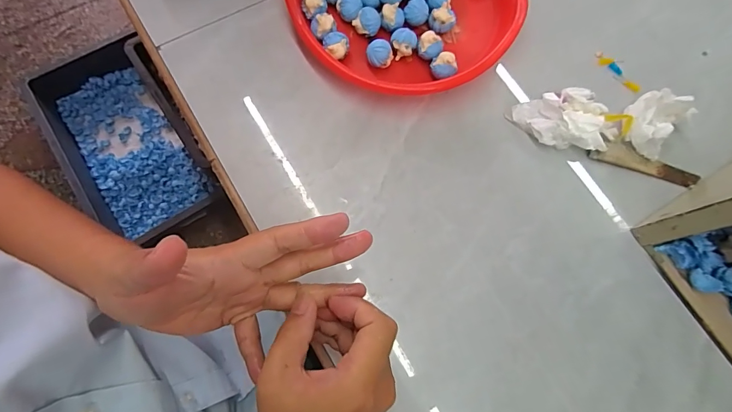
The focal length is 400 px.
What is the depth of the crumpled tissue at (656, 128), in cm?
41.6
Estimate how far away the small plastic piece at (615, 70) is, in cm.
45.4
